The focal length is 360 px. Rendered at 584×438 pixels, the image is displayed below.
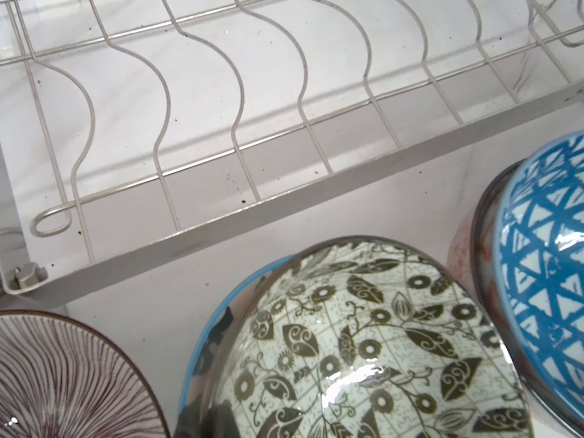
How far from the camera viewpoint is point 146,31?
8.46 inches

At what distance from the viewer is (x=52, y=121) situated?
0.599ft

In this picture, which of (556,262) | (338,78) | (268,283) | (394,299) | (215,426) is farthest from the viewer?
(338,78)

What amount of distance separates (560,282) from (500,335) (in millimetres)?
91

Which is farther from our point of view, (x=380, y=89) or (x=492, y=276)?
(x=380, y=89)

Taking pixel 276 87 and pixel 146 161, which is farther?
pixel 276 87

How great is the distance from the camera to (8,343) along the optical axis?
0.11 m

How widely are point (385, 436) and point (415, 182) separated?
135 mm

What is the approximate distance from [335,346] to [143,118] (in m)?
0.15

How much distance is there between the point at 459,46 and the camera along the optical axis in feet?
0.89

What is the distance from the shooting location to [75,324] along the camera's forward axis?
110mm

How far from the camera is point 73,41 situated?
0.665ft

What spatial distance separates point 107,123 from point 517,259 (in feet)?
0.74

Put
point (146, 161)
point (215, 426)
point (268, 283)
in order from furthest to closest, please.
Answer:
point (146, 161) > point (268, 283) > point (215, 426)

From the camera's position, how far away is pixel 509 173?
0.566ft

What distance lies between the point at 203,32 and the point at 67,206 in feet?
0.44

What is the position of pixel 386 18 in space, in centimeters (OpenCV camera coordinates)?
(5.9, -12.7, 26.5)

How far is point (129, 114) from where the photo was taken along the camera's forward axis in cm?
19.3

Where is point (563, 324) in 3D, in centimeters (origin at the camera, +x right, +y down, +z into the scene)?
(12.3, 4.7, 20.3)

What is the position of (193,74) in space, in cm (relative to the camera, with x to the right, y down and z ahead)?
(-6.1, -8.3, 21.2)

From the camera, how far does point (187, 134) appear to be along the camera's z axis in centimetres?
19.7

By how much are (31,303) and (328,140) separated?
174mm

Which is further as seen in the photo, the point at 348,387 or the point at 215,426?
the point at 348,387
